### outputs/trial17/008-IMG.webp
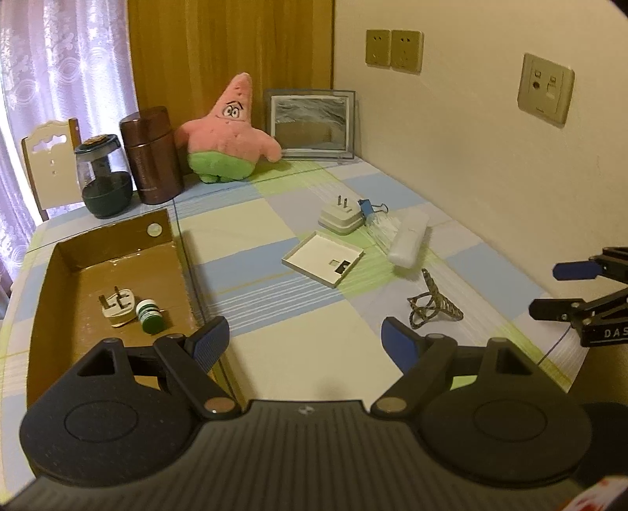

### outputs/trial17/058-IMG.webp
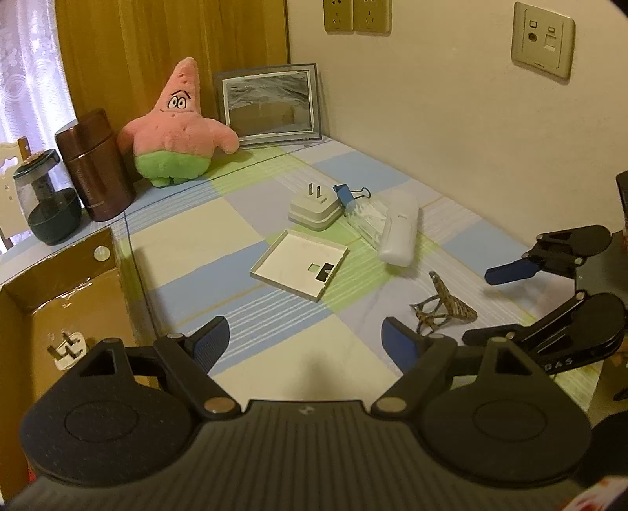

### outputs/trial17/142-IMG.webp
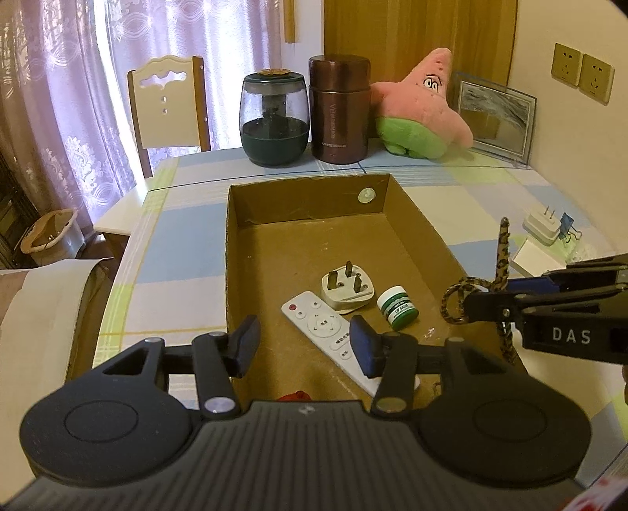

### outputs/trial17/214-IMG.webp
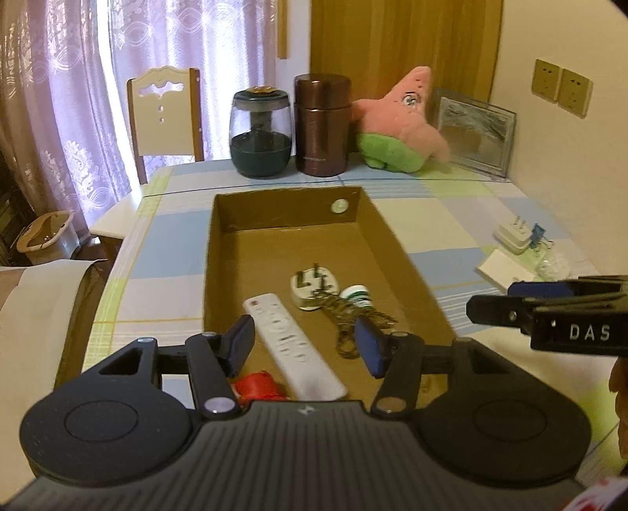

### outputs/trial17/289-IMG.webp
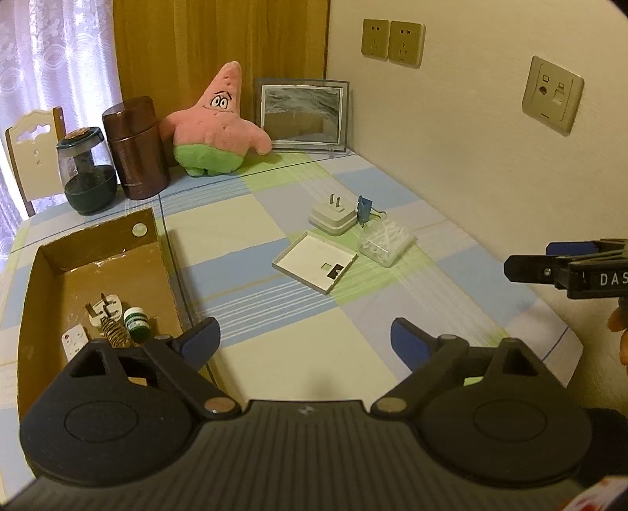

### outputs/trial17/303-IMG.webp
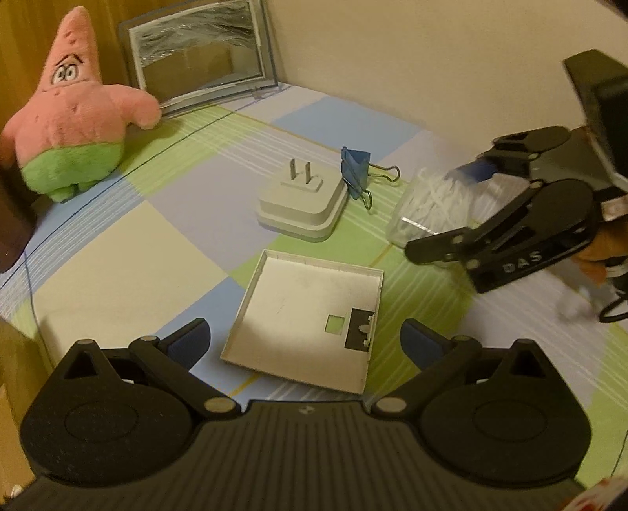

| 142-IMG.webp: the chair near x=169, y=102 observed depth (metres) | 0.945 |
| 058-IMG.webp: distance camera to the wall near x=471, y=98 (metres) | 0.324 |
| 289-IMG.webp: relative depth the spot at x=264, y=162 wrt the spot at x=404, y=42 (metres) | 0.197 |
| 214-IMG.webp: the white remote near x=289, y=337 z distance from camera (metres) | 0.272 |
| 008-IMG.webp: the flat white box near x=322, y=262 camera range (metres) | 0.412 |
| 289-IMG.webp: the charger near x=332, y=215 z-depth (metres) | 0.442 |
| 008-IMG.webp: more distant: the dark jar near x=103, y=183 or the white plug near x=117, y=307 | dark jar |
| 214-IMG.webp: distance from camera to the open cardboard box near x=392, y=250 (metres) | 0.337 |
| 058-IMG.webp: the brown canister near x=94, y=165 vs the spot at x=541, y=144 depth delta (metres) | 0.127 |
